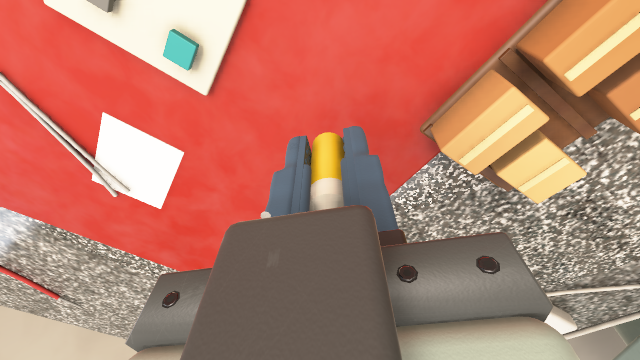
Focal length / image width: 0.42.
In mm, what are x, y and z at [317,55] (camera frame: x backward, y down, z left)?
(-286, -126, 3)

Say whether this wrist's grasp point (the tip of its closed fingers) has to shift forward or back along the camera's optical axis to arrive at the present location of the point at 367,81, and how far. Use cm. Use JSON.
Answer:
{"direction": "forward", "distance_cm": 14.2}

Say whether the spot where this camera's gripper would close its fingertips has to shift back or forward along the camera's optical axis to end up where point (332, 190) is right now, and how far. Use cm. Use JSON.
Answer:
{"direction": "back", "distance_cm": 4.5}

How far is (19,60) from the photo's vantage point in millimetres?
307

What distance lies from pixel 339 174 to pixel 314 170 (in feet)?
0.041

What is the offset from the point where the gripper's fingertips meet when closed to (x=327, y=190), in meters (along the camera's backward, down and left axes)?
(0.045, 0.019, 0.002)

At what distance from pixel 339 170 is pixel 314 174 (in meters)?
0.011

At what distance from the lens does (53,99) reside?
334 mm

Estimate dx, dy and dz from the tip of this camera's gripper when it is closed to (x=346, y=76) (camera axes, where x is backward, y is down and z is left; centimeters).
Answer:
(-14.0, -9.4, -2.3)

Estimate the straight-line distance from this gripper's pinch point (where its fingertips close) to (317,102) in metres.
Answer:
0.176

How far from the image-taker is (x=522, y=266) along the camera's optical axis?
62 millimetres

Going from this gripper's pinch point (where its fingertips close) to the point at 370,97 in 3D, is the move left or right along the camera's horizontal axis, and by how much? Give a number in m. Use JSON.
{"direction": "right", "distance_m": 0.050}

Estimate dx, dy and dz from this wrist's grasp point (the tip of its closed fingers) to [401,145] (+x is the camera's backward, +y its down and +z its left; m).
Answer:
(-0.189, -0.027, -0.095)

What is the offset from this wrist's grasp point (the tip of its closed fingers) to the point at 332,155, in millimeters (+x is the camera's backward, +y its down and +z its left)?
(24, 4, -1)

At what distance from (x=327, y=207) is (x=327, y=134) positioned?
0.171 ft

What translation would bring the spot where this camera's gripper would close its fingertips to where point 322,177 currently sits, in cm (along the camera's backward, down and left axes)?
(3.7, 1.4, 0.4)

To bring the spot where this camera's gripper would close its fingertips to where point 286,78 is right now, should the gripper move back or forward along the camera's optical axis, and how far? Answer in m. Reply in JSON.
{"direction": "forward", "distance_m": 0.145}

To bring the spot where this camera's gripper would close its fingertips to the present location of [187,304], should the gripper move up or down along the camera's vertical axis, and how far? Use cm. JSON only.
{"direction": "down", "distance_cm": 4.7}

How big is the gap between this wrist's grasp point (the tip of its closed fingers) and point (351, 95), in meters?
0.174

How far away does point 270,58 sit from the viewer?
0.290 meters
